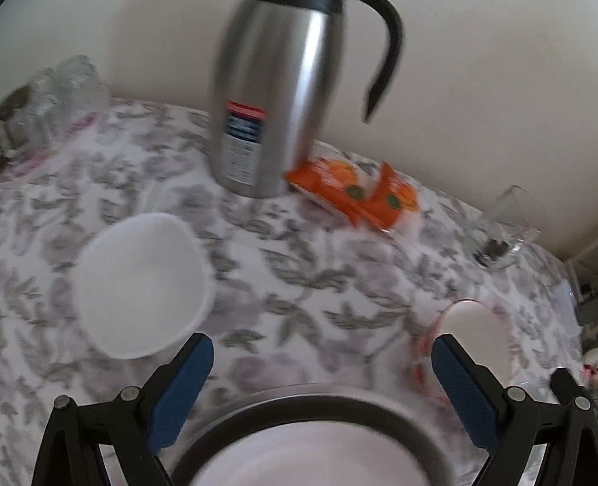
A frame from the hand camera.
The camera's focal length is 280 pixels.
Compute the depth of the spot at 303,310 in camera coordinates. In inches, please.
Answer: Approx. 10.0 inches.
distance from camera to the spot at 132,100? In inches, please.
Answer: Approx. 14.8 inches.
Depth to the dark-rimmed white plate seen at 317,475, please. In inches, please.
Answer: Approx. 6.1 inches.
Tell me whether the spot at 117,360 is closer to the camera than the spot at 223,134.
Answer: Yes.
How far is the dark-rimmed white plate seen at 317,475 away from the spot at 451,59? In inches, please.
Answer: Approx. 19.1 inches.
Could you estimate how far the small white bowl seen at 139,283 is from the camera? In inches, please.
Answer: Approx. 9.0 inches.
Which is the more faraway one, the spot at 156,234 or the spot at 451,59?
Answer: The spot at 451,59.
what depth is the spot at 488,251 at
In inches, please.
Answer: Approx. 12.5 inches.
